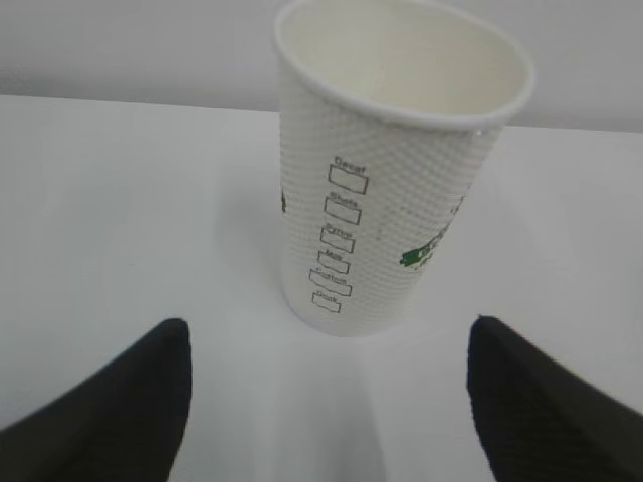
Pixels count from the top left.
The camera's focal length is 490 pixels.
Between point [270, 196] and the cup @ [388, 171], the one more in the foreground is the cup @ [388, 171].
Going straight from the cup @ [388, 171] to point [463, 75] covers 2.8 inches.
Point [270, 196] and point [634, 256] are 8.2 inches apart.
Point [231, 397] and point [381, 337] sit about 2.7 inches from each other.
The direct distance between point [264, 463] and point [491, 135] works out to 5.1 inches.
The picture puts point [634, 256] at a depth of 11.0 inches.
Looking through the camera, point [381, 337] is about 8.5 inches away.
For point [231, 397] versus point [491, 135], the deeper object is point [231, 397].
